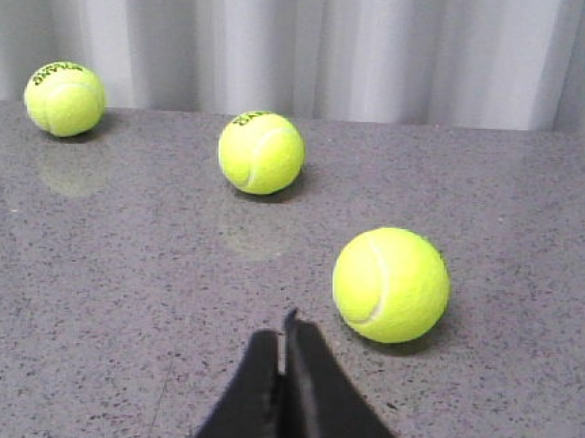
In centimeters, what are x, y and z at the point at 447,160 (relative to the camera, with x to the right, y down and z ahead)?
(13.9, -5.3, 60.5)

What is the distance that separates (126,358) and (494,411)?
0.667ft

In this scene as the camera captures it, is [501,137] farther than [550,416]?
Yes

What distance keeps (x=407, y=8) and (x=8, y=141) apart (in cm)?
38.5

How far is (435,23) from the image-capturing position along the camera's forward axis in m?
0.64

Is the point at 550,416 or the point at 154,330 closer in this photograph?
the point at 550,416

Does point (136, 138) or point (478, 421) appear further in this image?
point (136, 138)

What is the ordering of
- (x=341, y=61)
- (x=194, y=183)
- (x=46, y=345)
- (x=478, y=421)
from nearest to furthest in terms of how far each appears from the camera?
(x=478, y=421)
(x=46, y=345)
(x=194, y=183)
(x=341, y=61)

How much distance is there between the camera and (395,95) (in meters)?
0.67

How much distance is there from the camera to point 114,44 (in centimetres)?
64.1

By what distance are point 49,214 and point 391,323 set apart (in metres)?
0.28

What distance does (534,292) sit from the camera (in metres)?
0.45

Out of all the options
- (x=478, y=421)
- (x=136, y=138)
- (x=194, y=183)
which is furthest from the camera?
(x=136, y=138)

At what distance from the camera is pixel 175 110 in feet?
2.30

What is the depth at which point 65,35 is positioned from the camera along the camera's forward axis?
0.67 meters

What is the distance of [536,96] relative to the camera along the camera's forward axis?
65.4 centimetres

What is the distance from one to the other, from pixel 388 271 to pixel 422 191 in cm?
19.9

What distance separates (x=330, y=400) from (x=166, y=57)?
0.62 m

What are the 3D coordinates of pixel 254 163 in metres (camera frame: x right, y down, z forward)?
(-0.029, -0.042, 0.504)

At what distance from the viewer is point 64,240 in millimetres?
475

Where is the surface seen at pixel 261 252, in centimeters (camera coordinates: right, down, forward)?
(-2.2, 2.4, 47.4)

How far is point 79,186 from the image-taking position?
538mm

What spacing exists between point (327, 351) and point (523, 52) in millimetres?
603
